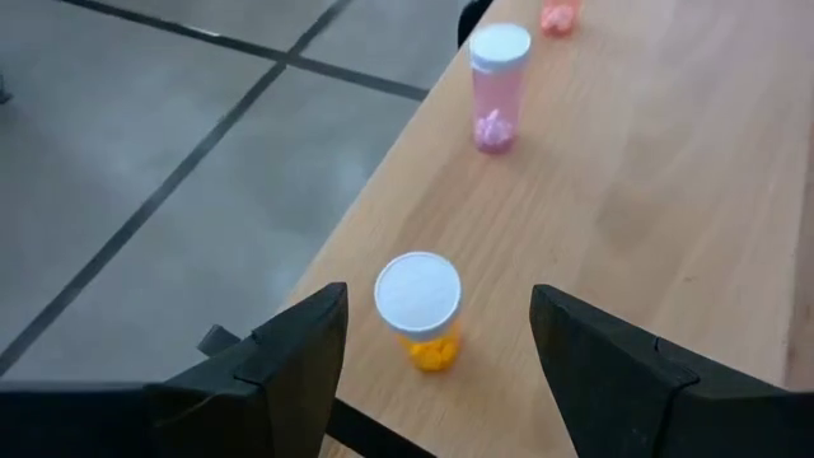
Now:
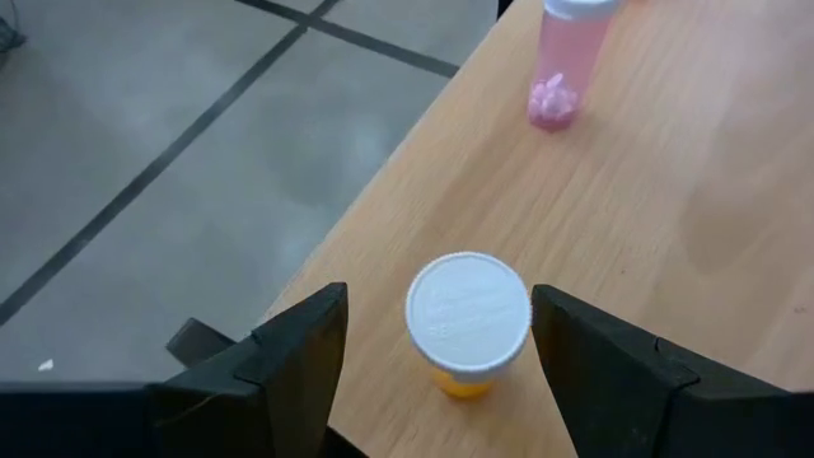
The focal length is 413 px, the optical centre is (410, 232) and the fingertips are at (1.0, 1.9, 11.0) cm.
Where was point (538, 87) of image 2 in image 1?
[480, 120]
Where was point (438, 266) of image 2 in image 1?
[397, 264]
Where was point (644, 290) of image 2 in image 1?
[572, 275]
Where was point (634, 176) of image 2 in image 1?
[561, 185]
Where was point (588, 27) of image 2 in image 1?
[507, 76]
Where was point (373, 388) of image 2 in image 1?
[363, 370]
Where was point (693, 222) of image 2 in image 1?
[609, 217]
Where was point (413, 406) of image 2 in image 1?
[395, 383]
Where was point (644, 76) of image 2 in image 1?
[567, 104]
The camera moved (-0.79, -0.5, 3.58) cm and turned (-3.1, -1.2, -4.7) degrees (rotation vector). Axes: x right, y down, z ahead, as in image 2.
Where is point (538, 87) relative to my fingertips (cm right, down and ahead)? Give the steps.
In image 1: (480, 120)
Lens distortion: small
With the camera's turn undone = (480, 120) rotated by (3.1, 1.2, 4.7) degrees = (500, 102)
Disparity in x = 500 - 538 = -38 px
Pixels from centre = 500 - 410 = 90 px
Depth = (focal length * move right - pixels from centre * move ahead) / disparity = (413 * (-0.79) - 90 * 3.58) / (-38) = (-326.27 - 322.2) / (-38) = -648.47 / (-38) = 17.1 cm
Right of the camera = (x - centre x) * depth / focal length = (538 - 410) * 17.1 / 413 = 5.3 cm
Down from the camera = (y - centre y) * depth / focal length = (87 - 232) * 17.1 / 413 = -6.0 cm
From the fingertips = (right, down, depth) - fingertips = (5.3, -6.0, 17.1) - (1.0, 1.9, 11.0) = (4.3, -7.9, 6.1) cm
Would the fingertips close on that exact spot? no
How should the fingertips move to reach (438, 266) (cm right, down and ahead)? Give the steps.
In image 1: (397, 264)
Lens distortion: small
With the camera's turn undone = (397, 264) rotated by (3.1, 1.2, 4.7) degrees = (404, 241)
Disparity in x = 404 - 438 = -34 px
Pixels from centre = 404 - 410 = -6 px
Depth = (focal length * move right - pixels from centre * move ahead) / disparity = (413 * (-0.79) - (-6) * 3.58) / (-34) = (-326.27 - (-21.48)) / (-34) = -304.79 / (-34) = 9.0 cm
Right of the camera = (x - centre x) * depth / focal length = (438 - 410) * 9.0 / 413 = 0.6 cm
Down from the camera = (y - centre y) * depth / focal length = (266 - 232) * 9.0 / 413 = 0.7 cm
From the fingertips = (right, down, depth) - fingertips = (0.6, 0.7, 9.0) - (1.0, 1.9, 11.0) = (-0.4, -1.2, -2.0) cm
Would the fingertips close on that exact spot? maybe
